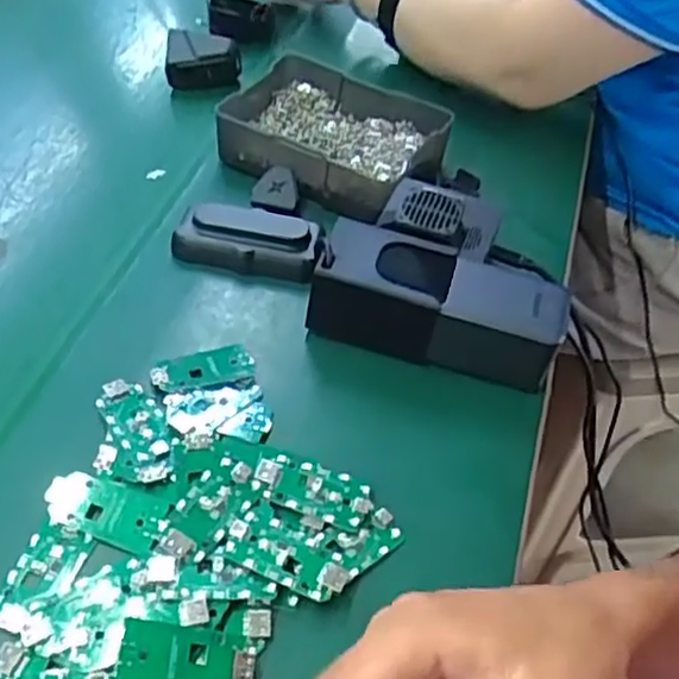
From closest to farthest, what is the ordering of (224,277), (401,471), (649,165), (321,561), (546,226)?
(321,561), (401,471), (224,277), (546,226), (649,165)

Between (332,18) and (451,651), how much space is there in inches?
25.96

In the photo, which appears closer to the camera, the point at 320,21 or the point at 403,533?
the point at 403,533

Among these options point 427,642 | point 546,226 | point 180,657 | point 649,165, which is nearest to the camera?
point 427,642

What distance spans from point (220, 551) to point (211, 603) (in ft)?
0.09

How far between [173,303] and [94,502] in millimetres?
163

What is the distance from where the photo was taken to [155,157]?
2.112ft

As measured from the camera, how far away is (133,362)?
47.7cm

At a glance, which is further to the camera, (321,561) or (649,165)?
(649,165)

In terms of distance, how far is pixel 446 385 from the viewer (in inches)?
19.68

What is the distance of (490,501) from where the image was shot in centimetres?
44.1

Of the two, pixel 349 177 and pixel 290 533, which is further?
pixel 349 177

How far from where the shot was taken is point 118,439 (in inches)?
17.14

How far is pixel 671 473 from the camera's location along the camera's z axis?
4.404 feet

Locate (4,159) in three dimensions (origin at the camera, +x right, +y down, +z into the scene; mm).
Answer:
(-280, -149, 631)

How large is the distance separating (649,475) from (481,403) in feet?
3.20

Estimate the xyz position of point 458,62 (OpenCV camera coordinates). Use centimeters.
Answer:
(11.1, -26.0, 74.3)

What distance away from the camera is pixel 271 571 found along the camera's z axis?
388 millimetres

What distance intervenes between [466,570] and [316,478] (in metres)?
0.10

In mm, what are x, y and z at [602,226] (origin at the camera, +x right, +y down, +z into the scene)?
(254, -109, 770)

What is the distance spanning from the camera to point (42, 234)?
57.2 cm

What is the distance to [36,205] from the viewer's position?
0.59 meters

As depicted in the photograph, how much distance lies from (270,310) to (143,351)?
0.303ft
